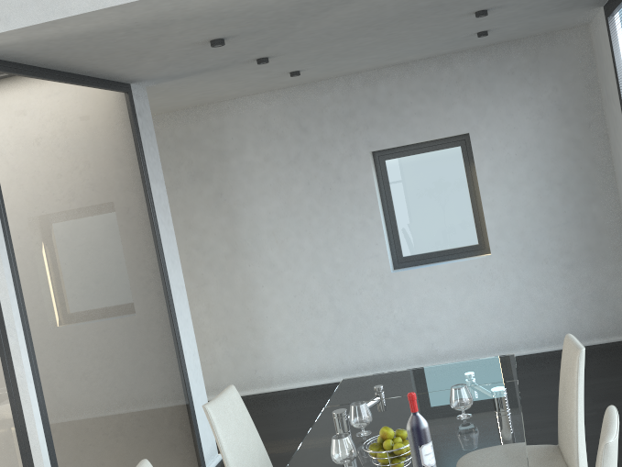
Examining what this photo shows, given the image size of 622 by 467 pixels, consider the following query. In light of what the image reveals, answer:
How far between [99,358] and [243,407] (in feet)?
3.79

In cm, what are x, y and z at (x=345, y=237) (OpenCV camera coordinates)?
(32, 3, 732)

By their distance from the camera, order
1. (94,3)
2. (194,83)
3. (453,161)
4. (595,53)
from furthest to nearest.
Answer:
(453,161), (595,53), (194,83), (94,3)

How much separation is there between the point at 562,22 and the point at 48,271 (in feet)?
14.2

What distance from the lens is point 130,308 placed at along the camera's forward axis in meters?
5.02

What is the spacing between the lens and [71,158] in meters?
4.64

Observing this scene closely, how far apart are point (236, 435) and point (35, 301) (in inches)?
48.8

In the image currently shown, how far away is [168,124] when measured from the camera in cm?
758

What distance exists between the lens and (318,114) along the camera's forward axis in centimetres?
726

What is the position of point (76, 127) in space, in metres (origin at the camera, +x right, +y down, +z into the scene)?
(-1.34, -0.61, 4.75)

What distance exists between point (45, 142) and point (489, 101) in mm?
3943

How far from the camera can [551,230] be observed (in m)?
6.92

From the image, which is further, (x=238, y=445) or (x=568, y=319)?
(x=568, y=319)

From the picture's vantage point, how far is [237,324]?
762 cm

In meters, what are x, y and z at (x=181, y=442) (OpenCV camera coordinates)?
(-0.84, 1.36, 5.41)

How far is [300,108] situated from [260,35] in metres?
2.65

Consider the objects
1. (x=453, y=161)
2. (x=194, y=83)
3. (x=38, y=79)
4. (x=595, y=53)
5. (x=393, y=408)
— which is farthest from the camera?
(x=453, y=161)

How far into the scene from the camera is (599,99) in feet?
22.1

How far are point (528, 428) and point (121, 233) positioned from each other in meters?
2.86

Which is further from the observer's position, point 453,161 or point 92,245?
point 453,161

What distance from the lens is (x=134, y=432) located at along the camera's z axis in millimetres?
4809

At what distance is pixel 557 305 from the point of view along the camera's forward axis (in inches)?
275

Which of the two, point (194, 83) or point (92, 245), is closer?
point (92, 245)
